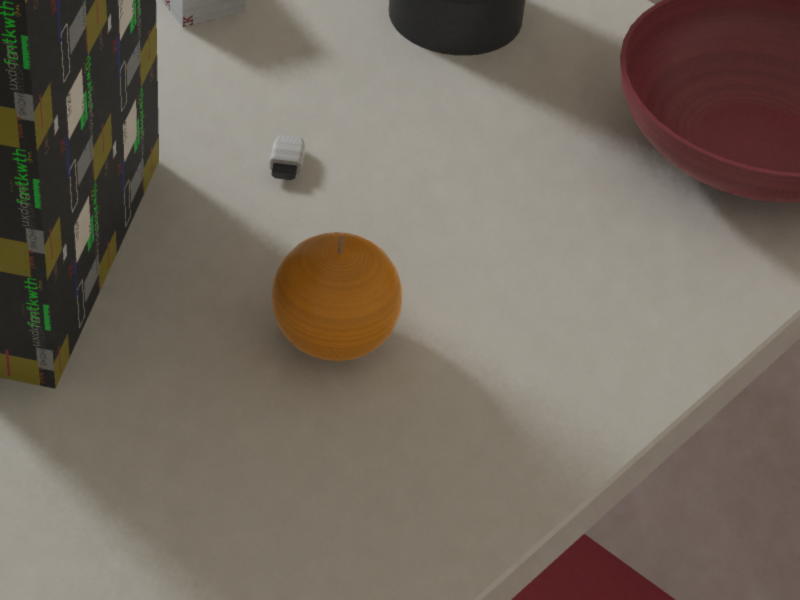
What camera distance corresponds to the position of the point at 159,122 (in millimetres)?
1128

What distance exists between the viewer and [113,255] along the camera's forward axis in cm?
103.7

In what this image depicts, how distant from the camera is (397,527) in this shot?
36.35 inches

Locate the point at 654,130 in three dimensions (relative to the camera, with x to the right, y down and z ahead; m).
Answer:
(0.146, -0.098, 1.082)

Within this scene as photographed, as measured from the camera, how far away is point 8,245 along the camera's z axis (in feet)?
2.964

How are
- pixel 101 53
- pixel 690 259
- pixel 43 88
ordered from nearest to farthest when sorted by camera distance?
pixel 43 88 < pixel 101 53 < pixel 690 259

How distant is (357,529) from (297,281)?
0.133 metres

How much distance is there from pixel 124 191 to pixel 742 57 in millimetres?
412

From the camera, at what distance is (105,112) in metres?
0.962

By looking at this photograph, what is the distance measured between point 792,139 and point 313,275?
1.172 feet

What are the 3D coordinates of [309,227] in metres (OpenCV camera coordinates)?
(-0.052, -0.041, 1.073)

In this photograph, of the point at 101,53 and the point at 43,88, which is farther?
the point at 101,53

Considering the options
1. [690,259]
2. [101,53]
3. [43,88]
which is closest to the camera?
[43,88]

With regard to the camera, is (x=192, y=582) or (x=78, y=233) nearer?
(x=192, y=582)

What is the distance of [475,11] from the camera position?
1.174m

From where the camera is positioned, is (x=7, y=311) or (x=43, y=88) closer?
(x=43, y=88)

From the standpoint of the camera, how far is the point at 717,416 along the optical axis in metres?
1.641

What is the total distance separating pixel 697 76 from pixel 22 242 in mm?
477

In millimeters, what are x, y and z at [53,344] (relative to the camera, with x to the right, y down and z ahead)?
(-175, 22, 949)

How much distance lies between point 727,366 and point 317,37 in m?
0.357

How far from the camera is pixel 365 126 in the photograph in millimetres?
1140

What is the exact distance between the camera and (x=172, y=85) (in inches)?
45.45

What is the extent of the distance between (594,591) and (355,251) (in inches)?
36.37
